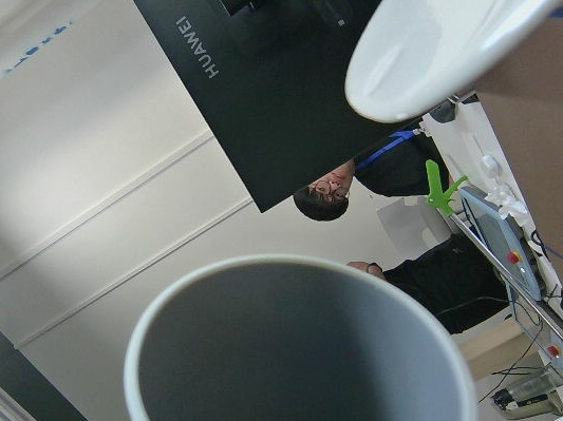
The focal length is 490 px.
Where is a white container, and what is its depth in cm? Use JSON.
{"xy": [285, 374], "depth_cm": 15.8}
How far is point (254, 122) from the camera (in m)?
0.741
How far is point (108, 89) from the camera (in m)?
2.596
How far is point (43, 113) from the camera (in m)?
2.649
